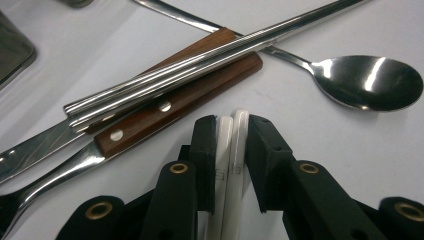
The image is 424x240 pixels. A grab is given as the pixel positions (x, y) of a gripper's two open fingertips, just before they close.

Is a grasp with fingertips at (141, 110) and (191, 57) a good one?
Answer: No

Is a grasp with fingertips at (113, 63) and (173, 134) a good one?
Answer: Yes

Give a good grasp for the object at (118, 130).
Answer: [[146, 59], [190, 108]]

